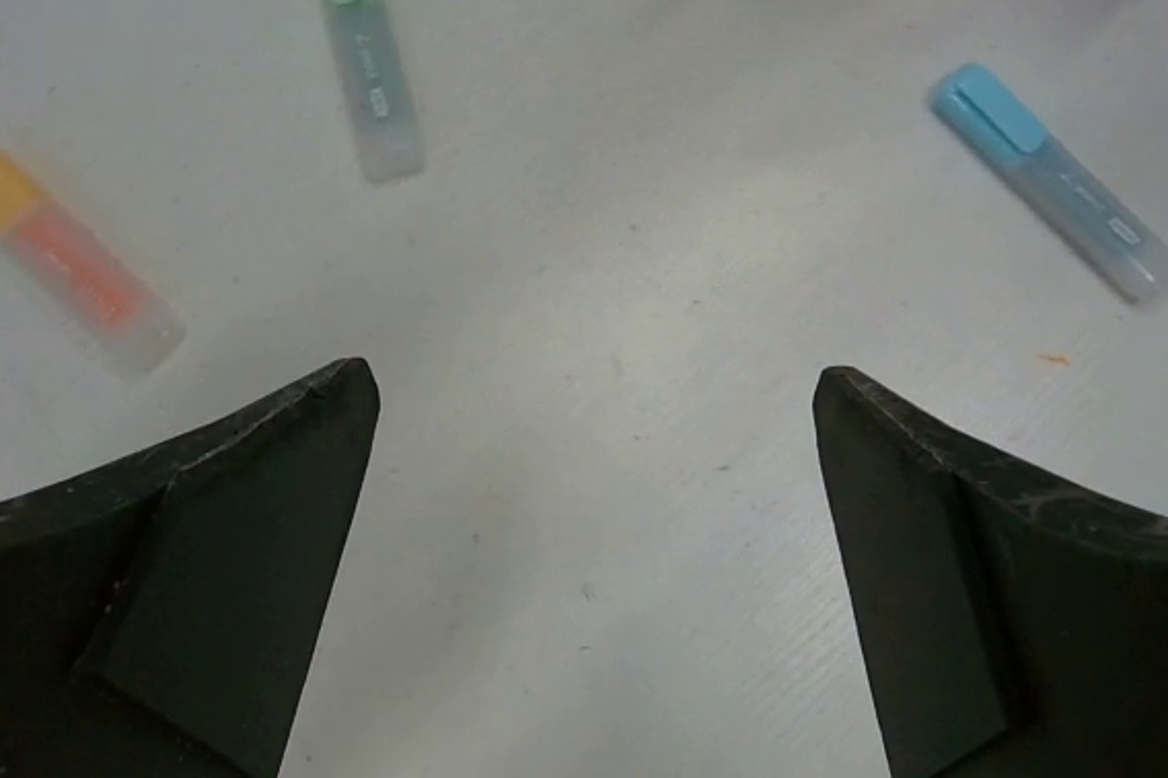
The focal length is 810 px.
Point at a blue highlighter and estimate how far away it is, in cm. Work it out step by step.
Position in the image: (1002, 130)
Opposite edges: (947, 77), (1161, 291)
Span in pixels = sqrt((1161 - 947)^2 + (291 - 77)^2) = 303 px
Physical span: about 11.9 cm
Depth = focal length * physical span / span in pixels = 810 * 11.9 / 303 = 31.8 cm
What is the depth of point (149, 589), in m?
0.08
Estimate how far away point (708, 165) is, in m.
0.33
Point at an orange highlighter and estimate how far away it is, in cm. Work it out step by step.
Position in the image: (134, 326)
Opposite edges: (37, 281), (87, 231)
Span in pixels = sqrt((87 - 37)^2 + (281 - 231)^2) = 71 px
Physical span: about 2.5 cm
Depth = focal length * physical span / span in pixels = 810 * 2.5 / 71 = 28.5 cm
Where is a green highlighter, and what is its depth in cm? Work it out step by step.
Position in the image: (381, 110)
Opposite edges: (336, 55), (394, 41)
Span in pixels = sqrt((394 - 336)^2 + (55 - 41)^2) = 60 px
Physical span: about 2.4 cm
Depth = focal length * physical span / span in pixels = 810 * 2.4 / 60 = 32.4 cm
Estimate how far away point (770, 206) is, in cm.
32.6
